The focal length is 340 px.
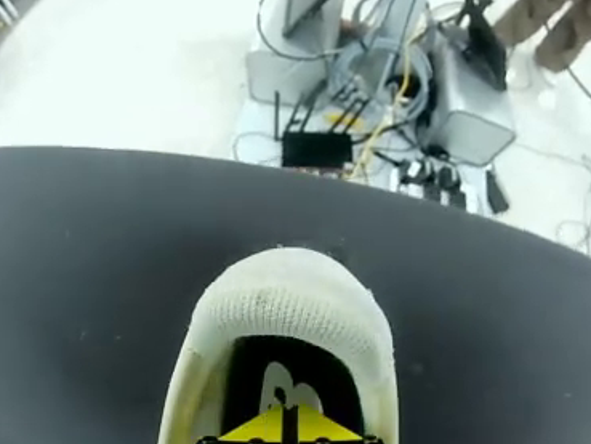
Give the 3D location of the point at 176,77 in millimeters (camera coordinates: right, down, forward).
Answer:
(-449, -574, 1177)

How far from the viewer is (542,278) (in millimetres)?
189

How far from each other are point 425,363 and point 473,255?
74 mm

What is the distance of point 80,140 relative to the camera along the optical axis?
1.10m

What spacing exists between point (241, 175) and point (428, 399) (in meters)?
0.17

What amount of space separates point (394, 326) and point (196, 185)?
14.1 cm

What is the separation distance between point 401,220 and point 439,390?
0.10m

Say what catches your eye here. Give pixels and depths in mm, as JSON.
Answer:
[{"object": "shoe", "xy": [290, 308], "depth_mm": 88}]

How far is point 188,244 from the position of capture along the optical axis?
18.4cm

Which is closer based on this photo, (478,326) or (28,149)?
(478,326)

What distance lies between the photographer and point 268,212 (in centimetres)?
19.3

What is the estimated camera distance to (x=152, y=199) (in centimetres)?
19.3

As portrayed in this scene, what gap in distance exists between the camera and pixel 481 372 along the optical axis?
165 mm

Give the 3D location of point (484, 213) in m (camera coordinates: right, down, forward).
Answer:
(0.634, -0.048, 1.018)

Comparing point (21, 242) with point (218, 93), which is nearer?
point (21, 242)

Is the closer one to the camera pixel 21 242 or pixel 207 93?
pixel 21 242

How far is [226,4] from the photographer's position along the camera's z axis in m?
1.38

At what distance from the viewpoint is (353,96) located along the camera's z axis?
963 millimetres
